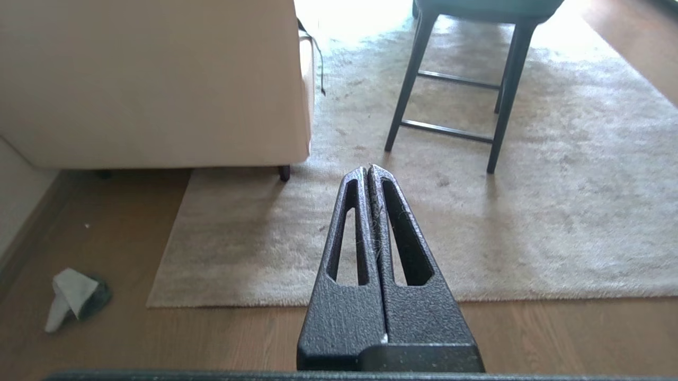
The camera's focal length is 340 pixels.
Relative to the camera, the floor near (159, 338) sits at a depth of 86.7 cm.
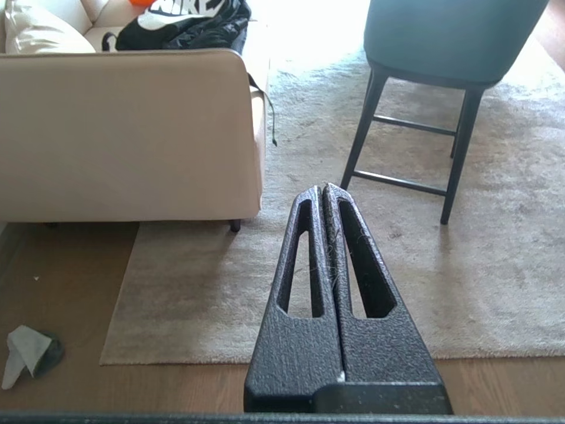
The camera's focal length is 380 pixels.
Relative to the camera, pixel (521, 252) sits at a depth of 122.3 cm.
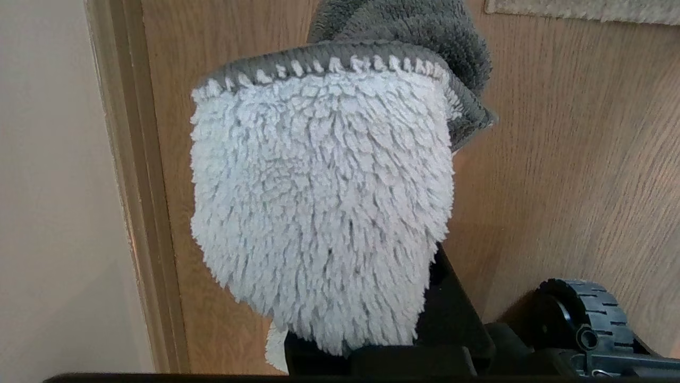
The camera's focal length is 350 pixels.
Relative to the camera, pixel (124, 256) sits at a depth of 43.7 cm.
